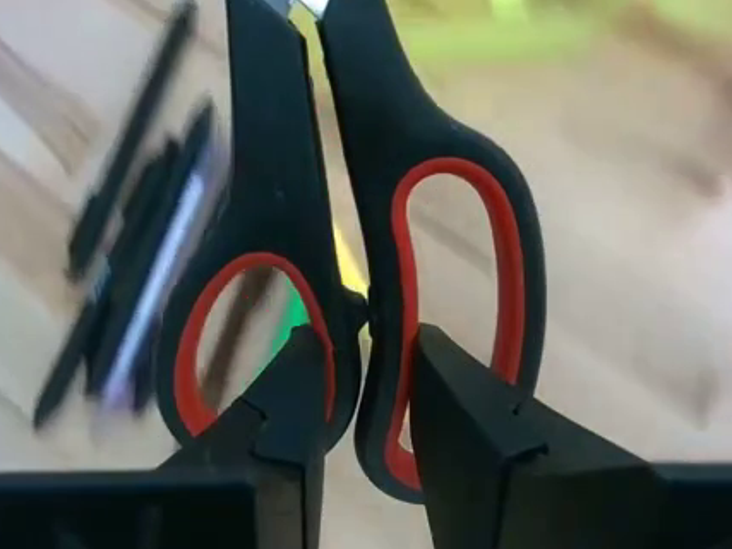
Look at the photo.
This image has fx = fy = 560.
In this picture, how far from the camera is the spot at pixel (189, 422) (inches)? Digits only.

3.9

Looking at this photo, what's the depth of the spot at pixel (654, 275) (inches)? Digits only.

9.4

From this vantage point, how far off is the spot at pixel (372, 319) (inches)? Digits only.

3.8

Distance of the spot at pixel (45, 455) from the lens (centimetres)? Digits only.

24.2

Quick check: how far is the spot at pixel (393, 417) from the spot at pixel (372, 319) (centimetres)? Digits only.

1.8

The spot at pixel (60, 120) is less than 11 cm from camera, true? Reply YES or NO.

NO

